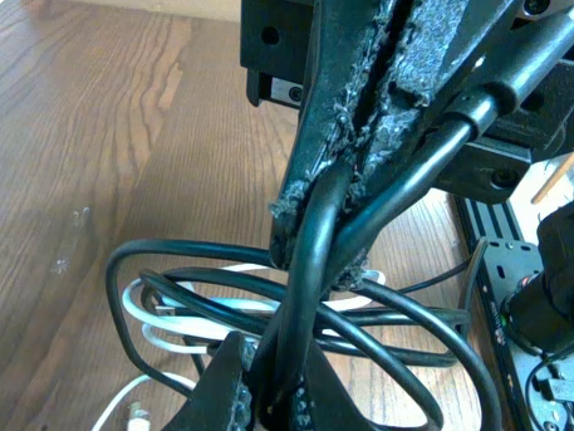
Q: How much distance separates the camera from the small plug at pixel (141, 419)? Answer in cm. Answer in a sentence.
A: Measured from the camera, the small plug at pixel (141, 419) is 31.9 centimeters away.
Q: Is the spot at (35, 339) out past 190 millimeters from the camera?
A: yes
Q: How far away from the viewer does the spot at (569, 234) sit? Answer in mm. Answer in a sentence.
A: The depth of the spot at (569, 234) is 315 millimeters.
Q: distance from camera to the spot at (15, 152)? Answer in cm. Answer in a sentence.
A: From where the picture was taken, the spot at (15, 152) is about 47.6 centimeters away.
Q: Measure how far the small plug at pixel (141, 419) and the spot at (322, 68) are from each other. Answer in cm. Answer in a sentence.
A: The distance separating the small plug at pixel (141, 419) and the spot at (322, 68) is roughly 32.8 centimeters.
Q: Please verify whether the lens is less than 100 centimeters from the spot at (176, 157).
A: yes
